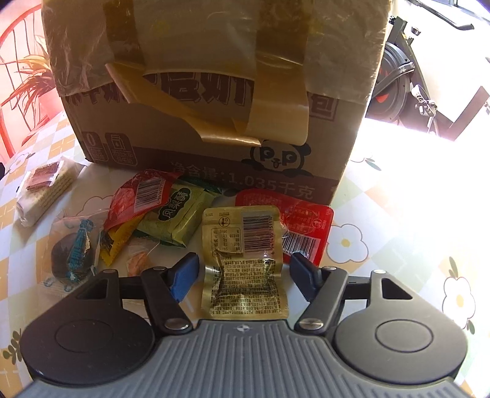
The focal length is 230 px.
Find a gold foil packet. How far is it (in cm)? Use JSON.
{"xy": [242, 239], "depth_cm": 14.6}
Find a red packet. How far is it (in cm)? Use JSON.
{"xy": [147, 191], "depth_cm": 16.7}
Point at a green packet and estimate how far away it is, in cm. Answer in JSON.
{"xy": [172, 223], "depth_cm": 16.9}
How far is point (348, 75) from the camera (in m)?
0.107
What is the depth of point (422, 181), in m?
0.224
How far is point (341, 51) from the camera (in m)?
0.097
